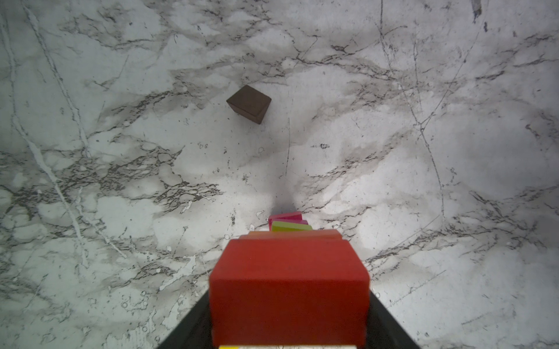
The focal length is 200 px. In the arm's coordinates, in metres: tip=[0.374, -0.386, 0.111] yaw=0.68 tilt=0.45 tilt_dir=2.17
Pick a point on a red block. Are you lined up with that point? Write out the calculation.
Red block: pixel (289, 265)
Spot straight below the gripper: (286, 292)
Error right in the picture ≈ 0.000 m
Error up in the picture ≈ 0.019 m
Picture right, in the arm's axes = (cos(yaw), sin(yaw)) = (cos(0.68), sin(0.68)) = (0.778, 0.629)
Picture up, in the arm's axes = (-sin(yaw), cos(yaw)) = (-0.629, 0.778)
Move = error right × picture right + error up × picture up = 0.000 × (0.778, 0.629) + 0.019 × (-0.629, 0.778) = (-0.012, 0.015) m
Goal = tip + move = (0.374, -0.386) + (-0.012, 0.015) = (0.362, -0.371) m
Distance to move = √((-0.012)² + 0.015²) = 0.019 m
Lined up (within 0.02 m)? 0.019 < 0.02, so yes
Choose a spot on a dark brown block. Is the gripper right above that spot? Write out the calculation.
Dark brown block: pixel (248, 103)
Spot straight below the gripper: (286, 292)
Error right in the picture ≈ -0.030 m
Error up in the picture ≈ 0.113 m
Picture right, in the arm's axes = (cos(yaw), sin(yaw)) = (cos(0.68), sin(0.68)) = (0.778, 0.629)
Picture up, in the arm's axes = (-sin(yaw), cos(yaw)) = (-0.629, 0.778)
Move = error right × picture right + error up × picture up = -0.030 × (0.778, 0.629) + 0.113 × (-0.629, 0.778) = (-0.094, 0.069) m
Goal = tip + move = (0.374, -0.386) + (-0.094, 0.069) = (0.280, -0.317) m
Distance to move = √((-0.094)² + 0.069²) = 0.117 m
Lined up (within 0.02 m)? 0.117 ≥ 0.02, so no
